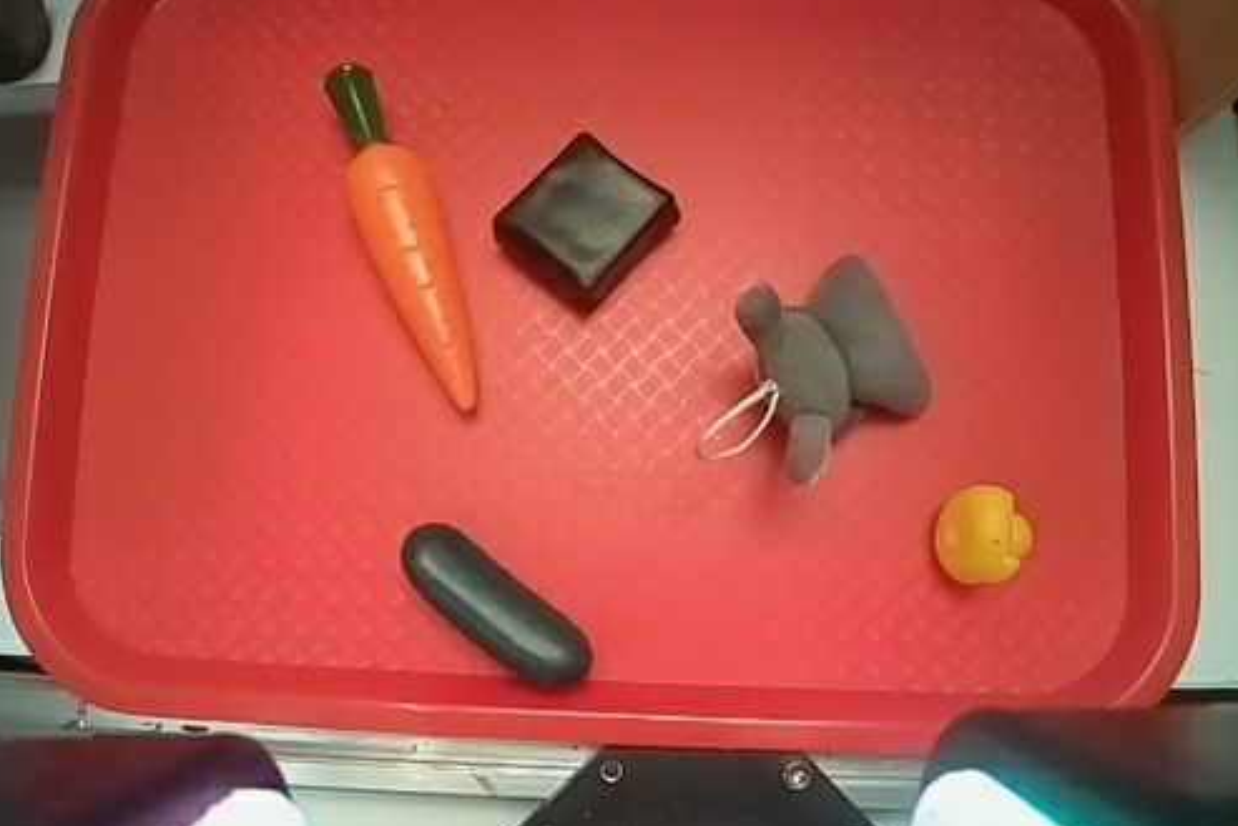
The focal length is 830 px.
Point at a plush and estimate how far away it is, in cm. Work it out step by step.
Pixel: (837, 355)
Edge pixels: (716, 422), (898, 316)
Size in pixels = sqrt((898 - 716)**2 + (422 - 316)**2) = 211 px
Real size ~ 7.2 cm
Distance = focal length * real size / size in pixels = 830 * 7.2 / 211 = 28.3 cm
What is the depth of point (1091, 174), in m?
0.305
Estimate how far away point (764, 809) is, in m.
0.272
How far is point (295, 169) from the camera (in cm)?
31.7
